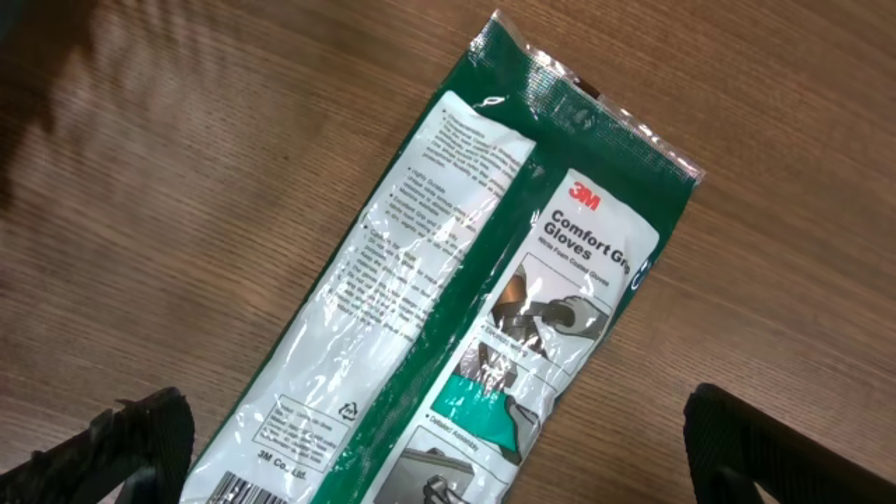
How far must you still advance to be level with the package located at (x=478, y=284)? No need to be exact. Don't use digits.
twelve centimetres
